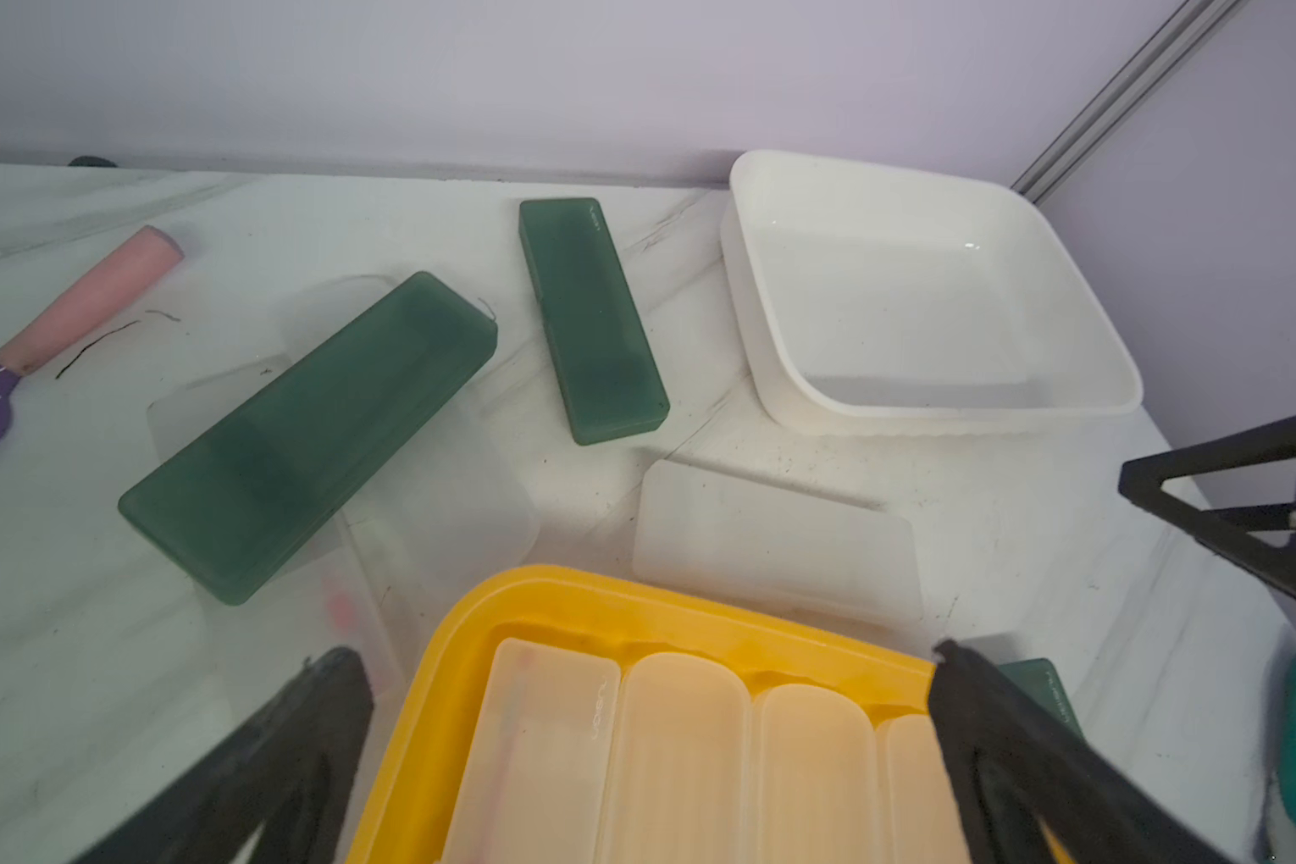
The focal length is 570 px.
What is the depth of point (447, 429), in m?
0.378
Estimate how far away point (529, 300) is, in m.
0.446
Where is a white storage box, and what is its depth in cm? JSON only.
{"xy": [919, 313], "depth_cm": 55.8}
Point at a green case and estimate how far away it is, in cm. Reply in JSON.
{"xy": [258, 483], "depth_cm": 28.7}
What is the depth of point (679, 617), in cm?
29.6
